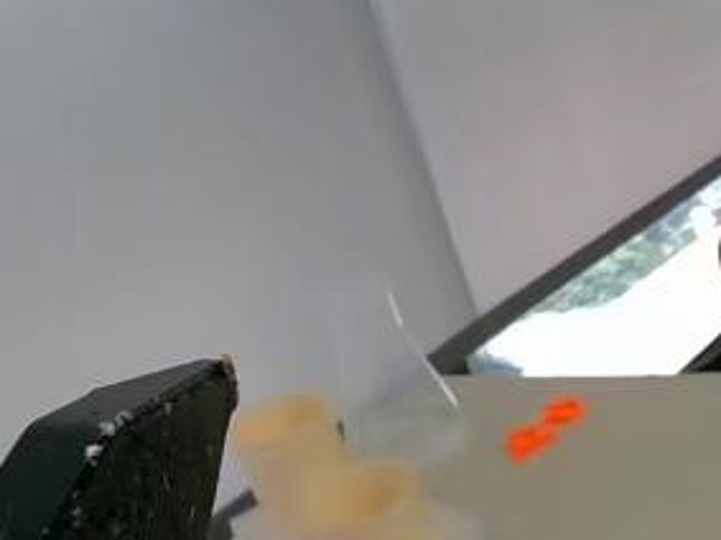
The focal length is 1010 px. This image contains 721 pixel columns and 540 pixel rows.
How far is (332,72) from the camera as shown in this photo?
0.942 m

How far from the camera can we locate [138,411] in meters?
0.082

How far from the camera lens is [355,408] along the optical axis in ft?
2.118

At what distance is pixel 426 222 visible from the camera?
102.0 cm

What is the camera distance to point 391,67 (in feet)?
3.273

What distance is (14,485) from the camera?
0.073 meters

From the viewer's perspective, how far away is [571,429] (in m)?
0.642

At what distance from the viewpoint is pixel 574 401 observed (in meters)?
0.677
